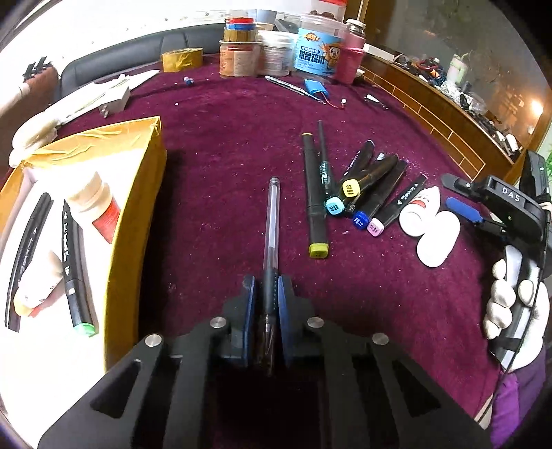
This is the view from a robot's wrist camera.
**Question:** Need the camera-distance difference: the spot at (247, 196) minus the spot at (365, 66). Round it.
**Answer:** -76cm.

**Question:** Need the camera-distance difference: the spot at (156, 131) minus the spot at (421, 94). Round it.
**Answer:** -50cm.

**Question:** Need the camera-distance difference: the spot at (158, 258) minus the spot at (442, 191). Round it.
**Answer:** -10cm.

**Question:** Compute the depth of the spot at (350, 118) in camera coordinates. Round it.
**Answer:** 29cm.

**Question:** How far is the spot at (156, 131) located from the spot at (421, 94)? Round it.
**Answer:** 110cm.

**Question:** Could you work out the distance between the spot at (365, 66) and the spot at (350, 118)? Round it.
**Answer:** 114cm.

